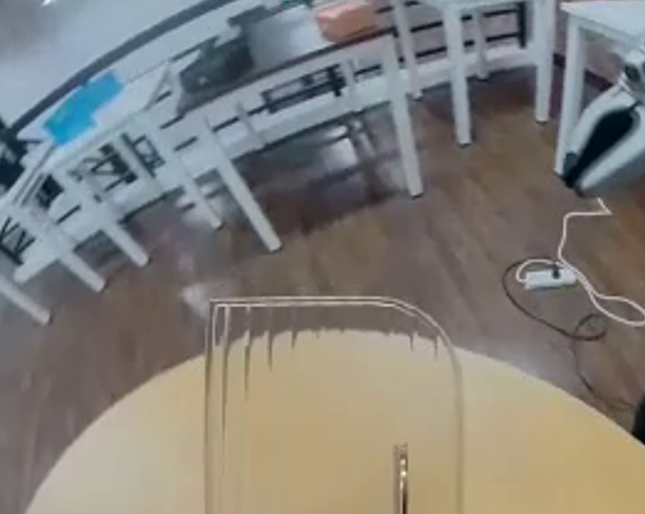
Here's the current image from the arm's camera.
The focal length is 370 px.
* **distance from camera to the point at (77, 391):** 1.75m.
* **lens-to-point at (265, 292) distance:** 1.67m.
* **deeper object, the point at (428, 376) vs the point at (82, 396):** The point at (82, 396).
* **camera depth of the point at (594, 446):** 0.24m.
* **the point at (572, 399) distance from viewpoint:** 0.27m.
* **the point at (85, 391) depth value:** 1.72m.
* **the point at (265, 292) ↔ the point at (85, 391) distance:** 1.07m.
